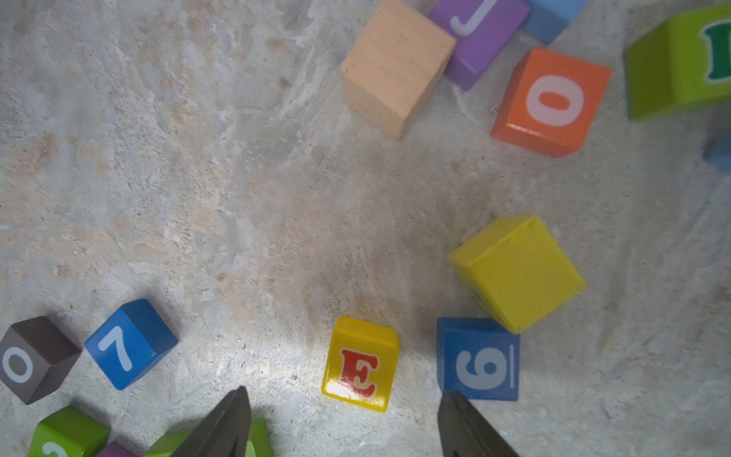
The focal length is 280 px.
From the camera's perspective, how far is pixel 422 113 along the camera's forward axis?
13.3cm

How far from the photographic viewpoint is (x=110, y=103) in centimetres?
14.0

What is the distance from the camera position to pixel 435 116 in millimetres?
133

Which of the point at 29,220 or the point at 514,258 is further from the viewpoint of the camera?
the point at 29,220

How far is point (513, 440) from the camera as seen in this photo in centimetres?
13.5

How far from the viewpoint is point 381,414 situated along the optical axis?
0.137 m

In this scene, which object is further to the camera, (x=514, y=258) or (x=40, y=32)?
(x=40, y=32)

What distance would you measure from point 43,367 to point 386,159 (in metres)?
0.202

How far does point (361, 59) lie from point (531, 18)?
7.4 centimetres

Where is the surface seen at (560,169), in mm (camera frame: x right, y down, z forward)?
(84, -23, 132)

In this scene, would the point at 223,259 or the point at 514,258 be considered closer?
the point at 514,258

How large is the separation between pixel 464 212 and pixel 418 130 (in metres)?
0.041

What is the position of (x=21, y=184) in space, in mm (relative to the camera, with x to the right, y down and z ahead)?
(-193, -24, 143)

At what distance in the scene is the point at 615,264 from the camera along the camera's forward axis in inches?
5.20

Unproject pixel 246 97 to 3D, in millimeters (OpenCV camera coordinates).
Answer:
(-59, -59, 137)

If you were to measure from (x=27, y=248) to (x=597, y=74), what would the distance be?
0.286m

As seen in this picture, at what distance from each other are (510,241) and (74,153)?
8.49 inches

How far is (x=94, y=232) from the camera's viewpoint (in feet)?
0.464

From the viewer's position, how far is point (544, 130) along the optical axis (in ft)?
0.382

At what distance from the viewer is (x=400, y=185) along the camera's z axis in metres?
0.134

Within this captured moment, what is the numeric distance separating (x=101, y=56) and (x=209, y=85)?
0.062 metres
